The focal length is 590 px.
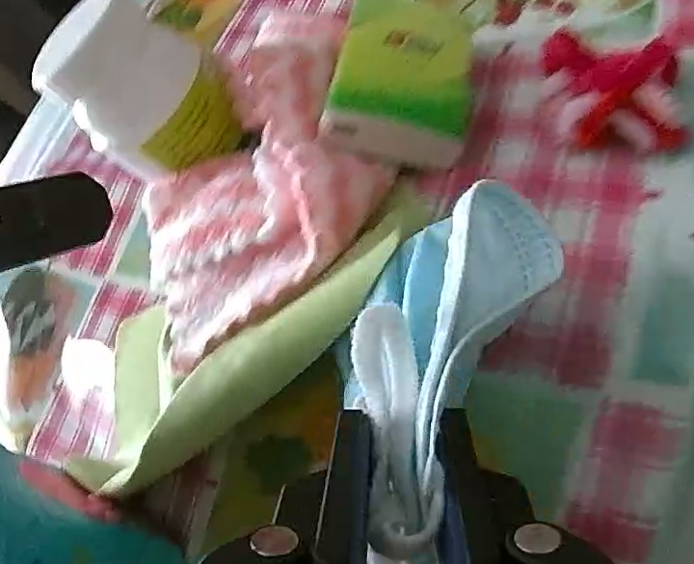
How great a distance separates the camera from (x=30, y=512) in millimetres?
143

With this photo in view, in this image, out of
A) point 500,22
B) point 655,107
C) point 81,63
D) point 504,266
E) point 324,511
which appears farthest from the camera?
point 500,22

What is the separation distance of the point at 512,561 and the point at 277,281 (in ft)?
0.387

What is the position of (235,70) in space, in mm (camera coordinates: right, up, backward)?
(-49, 90, -240)

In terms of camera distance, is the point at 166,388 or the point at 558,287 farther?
the point at 166,388

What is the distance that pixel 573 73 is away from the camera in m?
0.165

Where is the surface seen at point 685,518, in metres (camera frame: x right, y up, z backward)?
(0.079, -0.057, -0.115)

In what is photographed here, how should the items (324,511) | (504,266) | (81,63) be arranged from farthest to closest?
(81,63), (504,266), (324,511)

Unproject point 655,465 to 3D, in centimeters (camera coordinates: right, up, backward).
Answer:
(7.5, -4.6, -12.6)

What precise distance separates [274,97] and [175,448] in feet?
0.393

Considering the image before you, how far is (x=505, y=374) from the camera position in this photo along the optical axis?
0.159m

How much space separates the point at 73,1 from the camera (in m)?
0.593

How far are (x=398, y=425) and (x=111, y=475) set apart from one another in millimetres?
137

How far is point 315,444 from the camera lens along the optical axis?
0.595ft

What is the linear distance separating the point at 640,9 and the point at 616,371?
13.9 cm

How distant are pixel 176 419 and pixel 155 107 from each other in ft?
0.389

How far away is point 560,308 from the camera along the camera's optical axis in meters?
0.158

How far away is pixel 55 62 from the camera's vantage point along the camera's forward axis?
19.1cm

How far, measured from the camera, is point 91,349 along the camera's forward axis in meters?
0.270

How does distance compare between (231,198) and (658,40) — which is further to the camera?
(231,198)

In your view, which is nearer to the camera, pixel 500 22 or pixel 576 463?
pixel 576 463

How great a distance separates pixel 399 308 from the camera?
0.123 metres
